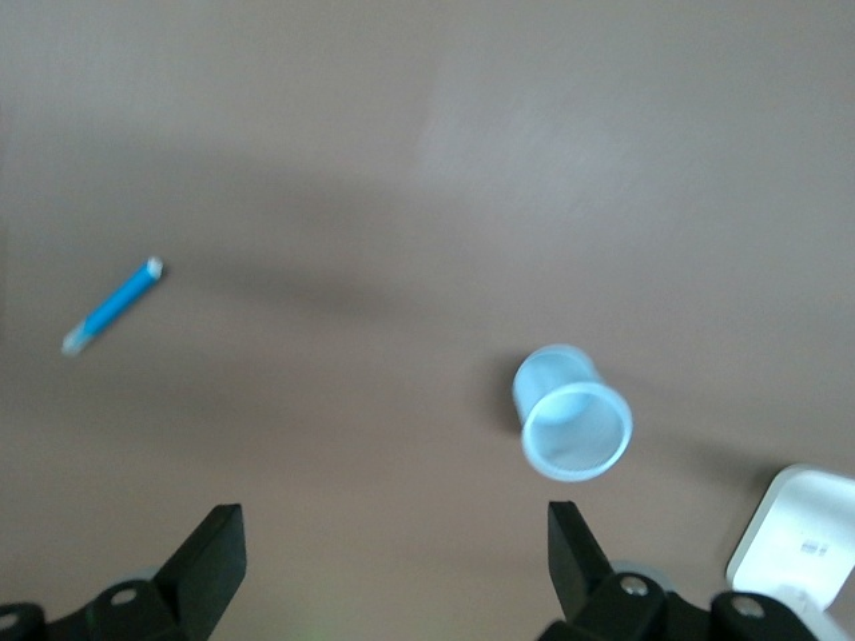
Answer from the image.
Turning the image 90 degrees clockwise, in which half would the blue cup land, top or bottom?
Answer: bottom
Is a leftward sweep from the image centre the one that risks meeting the blue cup?
Answer: no
